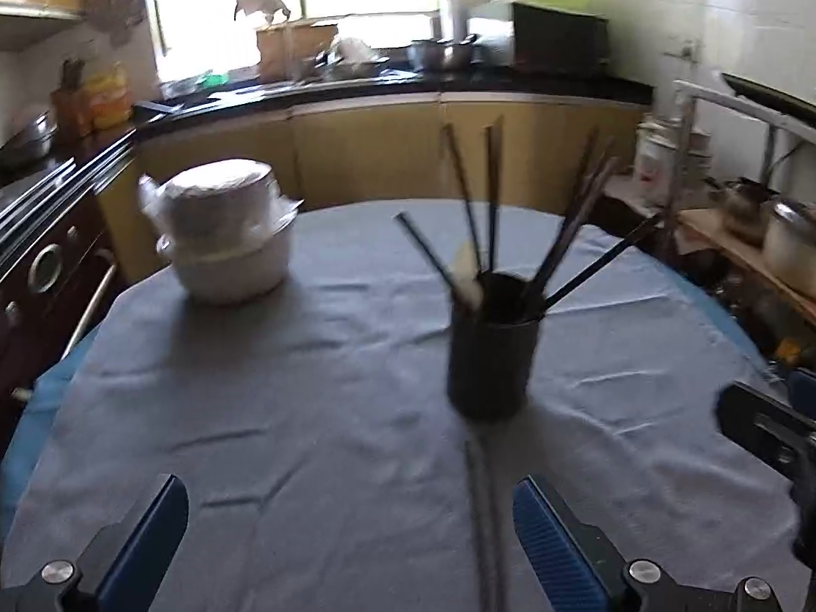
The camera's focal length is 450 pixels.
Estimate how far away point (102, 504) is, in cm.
33.3
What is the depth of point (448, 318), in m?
0.488
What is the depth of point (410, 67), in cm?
144.9
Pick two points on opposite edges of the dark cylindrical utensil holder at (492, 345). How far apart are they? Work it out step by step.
Real span ≈ 12.4 cm
Edge pixels: (487, 421), (499, 274)
Span in the image = √((499 - 487)² + (421 - 274)²) = 147 px
